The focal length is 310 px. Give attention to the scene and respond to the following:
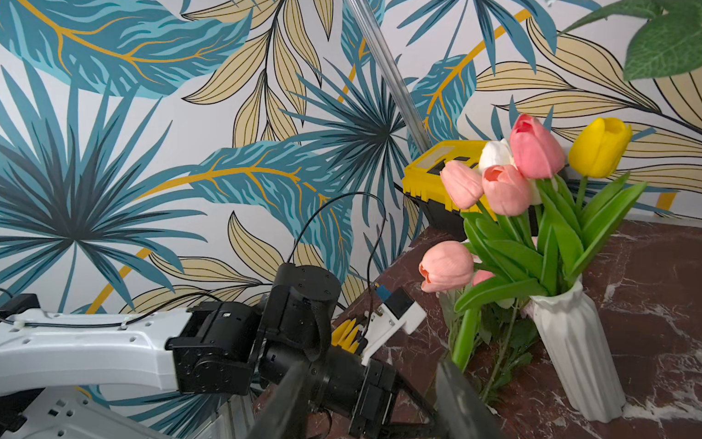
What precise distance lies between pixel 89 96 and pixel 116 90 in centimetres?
4.2

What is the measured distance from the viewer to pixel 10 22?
525 mm

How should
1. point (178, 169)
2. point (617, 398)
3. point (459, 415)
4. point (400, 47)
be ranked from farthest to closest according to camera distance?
point (400, 47) → point (178, 169) → point (617, 398) → point (459, 415)

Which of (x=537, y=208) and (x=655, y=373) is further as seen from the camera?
(x=655, y=373)

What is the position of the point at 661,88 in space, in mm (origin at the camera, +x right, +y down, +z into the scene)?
(461, -180, 417)

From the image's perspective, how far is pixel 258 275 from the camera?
0.759m

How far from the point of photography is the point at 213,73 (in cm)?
65.9

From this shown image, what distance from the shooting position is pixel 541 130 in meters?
0.208

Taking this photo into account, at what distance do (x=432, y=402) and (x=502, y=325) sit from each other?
0.154m

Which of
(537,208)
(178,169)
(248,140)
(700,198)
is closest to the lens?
(537,208)

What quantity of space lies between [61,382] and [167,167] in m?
0.417

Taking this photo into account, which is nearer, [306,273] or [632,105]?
[306,273]

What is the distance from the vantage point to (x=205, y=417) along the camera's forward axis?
2.449 feet

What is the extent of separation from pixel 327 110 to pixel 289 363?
0.598 meters

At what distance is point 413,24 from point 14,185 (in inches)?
32.17

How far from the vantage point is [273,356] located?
0.334 metres

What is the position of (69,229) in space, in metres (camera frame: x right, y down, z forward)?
(-0.509, 0.014, 0.599)

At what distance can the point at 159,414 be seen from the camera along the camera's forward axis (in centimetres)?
70.4

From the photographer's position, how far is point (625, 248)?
0.490 meters

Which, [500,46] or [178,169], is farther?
[178,169]

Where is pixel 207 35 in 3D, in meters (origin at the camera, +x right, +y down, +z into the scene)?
(-0.296, -0.360, 0.645)

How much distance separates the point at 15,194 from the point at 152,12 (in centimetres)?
38.2

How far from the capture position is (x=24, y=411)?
0.360 metres
